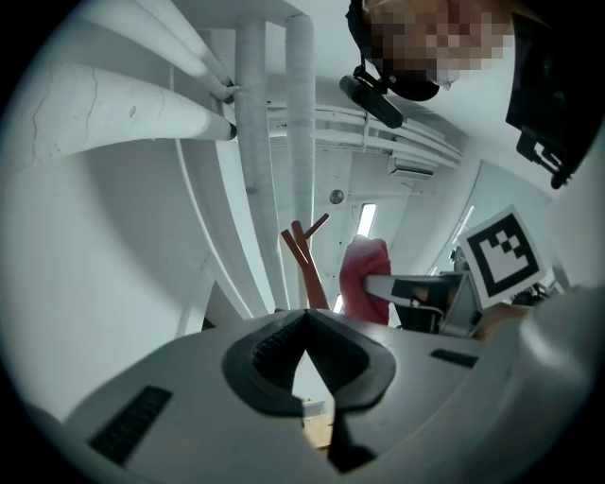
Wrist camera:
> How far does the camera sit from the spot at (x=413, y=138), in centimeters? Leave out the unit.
125.3
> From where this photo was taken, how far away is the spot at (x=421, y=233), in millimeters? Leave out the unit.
2490
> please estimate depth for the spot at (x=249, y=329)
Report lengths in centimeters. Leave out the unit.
7.4
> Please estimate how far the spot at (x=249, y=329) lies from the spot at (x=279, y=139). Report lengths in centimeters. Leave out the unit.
189.0
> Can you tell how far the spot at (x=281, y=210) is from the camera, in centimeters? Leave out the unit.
204.9
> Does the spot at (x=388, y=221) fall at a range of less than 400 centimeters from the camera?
yes
